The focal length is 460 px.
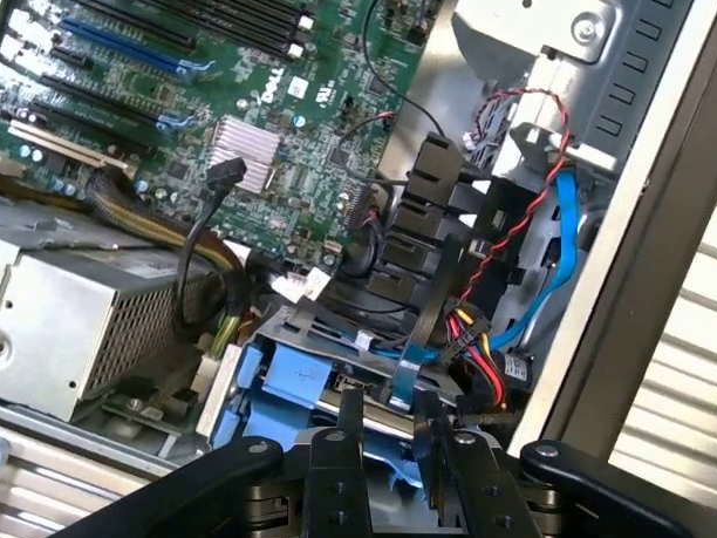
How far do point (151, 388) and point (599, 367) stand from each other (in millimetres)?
217

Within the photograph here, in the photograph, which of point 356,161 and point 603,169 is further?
point 356,161

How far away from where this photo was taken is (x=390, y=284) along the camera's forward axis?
0.892ft

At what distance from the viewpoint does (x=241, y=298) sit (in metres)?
0.278

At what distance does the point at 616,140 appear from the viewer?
0.861 feet

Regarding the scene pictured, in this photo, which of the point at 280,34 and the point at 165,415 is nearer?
the point at 165,415

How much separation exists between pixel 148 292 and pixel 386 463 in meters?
0.149

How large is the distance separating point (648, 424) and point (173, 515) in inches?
16.40

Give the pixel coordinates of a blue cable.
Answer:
(564,225)

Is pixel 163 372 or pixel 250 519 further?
pixel 163 372

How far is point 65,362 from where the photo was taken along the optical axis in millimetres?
195

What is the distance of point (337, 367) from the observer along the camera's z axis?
0.719ft

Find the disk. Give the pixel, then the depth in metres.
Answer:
(289, 381), 0.209 metres

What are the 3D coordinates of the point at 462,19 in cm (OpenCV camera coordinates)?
(5.8, -14.0, 26.0)

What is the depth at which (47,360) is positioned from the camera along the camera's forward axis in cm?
19.5

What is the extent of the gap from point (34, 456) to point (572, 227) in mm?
428

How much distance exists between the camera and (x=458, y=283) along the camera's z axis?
0.851 ft

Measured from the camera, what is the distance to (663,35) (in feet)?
0.857

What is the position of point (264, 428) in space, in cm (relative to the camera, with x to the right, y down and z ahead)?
(-4.3, 7.3, 21.0)
